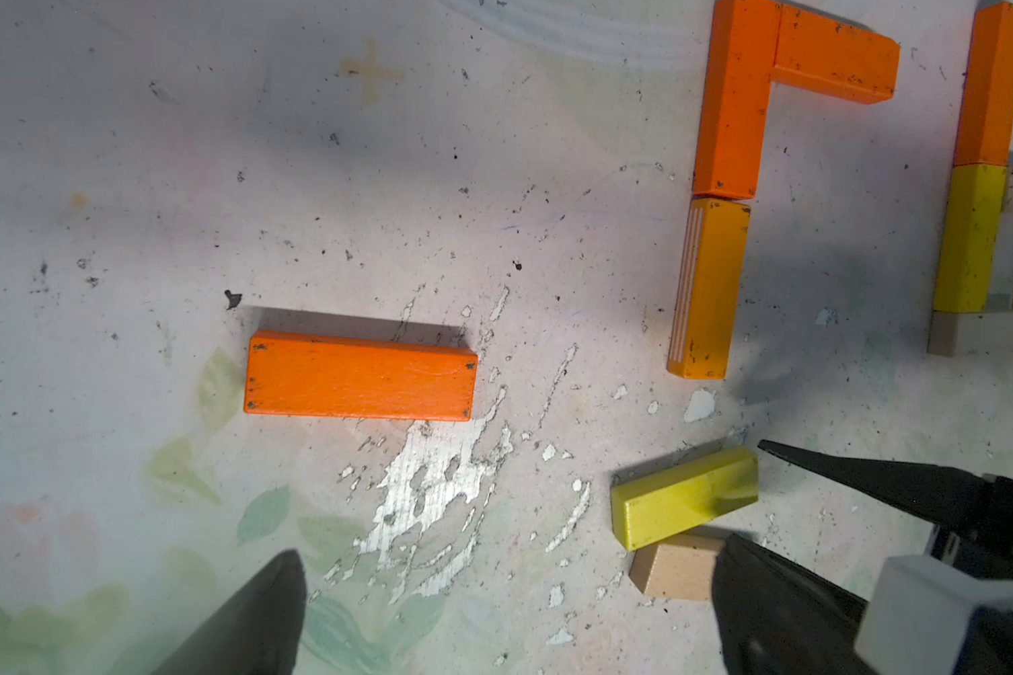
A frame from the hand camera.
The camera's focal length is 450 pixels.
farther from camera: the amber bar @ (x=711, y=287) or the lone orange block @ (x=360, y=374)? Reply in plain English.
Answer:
The amber bar lies farther out.
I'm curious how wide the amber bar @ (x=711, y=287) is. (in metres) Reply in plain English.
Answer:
I'd estimate 0.032 metres.
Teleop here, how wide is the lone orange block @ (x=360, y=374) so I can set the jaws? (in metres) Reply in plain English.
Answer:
I'd say 0.030 metres.
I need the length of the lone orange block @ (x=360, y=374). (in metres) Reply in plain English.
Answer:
I'd say 0.088 metres.
